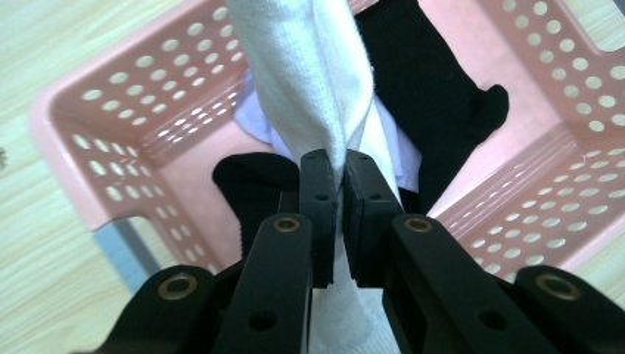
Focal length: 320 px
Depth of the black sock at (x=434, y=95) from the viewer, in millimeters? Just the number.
224
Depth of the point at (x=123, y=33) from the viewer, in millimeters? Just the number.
228
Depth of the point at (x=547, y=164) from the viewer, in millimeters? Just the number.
241
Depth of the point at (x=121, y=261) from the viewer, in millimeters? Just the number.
140
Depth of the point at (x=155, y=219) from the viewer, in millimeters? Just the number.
177
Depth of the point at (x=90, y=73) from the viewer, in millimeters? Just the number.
147
